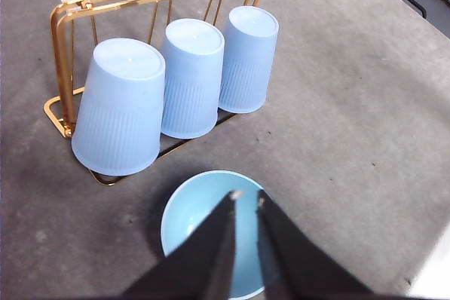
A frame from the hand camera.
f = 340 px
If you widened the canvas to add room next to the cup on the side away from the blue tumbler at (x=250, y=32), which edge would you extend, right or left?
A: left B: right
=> A
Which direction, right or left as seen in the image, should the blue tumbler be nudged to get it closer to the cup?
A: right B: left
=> B
